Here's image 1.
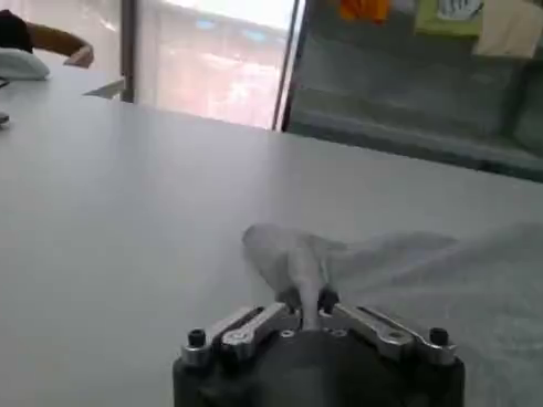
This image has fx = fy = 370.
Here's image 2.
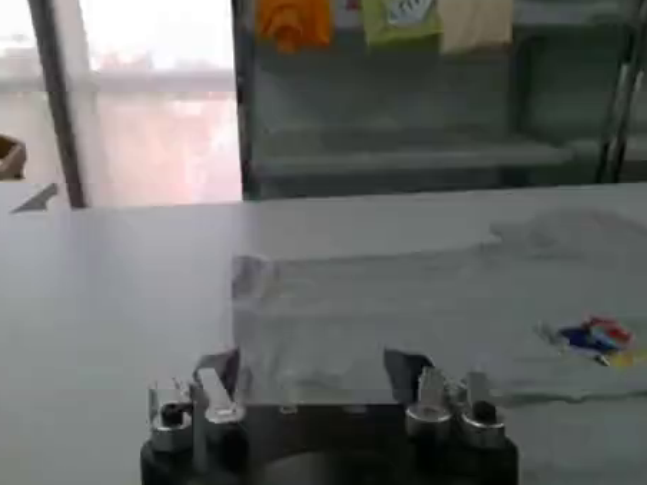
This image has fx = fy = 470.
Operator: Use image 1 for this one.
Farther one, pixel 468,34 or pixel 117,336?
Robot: pixel 468,34
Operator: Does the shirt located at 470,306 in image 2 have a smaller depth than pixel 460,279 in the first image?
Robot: No
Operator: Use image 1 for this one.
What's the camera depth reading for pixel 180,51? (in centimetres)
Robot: 164.3
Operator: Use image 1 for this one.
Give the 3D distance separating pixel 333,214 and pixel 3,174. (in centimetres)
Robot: 29.7
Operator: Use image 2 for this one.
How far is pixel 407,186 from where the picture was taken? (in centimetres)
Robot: 170.2
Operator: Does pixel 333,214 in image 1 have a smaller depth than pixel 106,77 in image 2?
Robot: Yes
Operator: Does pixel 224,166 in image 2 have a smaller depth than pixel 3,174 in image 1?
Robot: No
